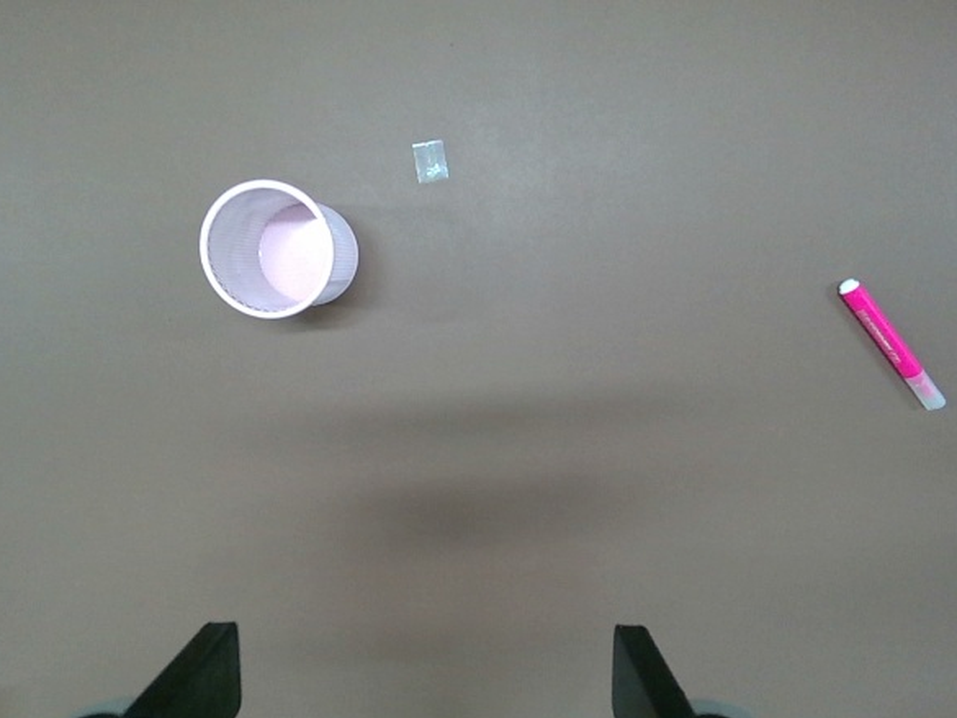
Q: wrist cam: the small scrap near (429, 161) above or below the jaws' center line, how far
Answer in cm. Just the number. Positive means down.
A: -22.0
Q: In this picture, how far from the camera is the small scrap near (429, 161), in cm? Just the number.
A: 50.0
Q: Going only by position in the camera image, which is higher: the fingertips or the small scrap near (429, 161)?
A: the small scrap near (429, 161)
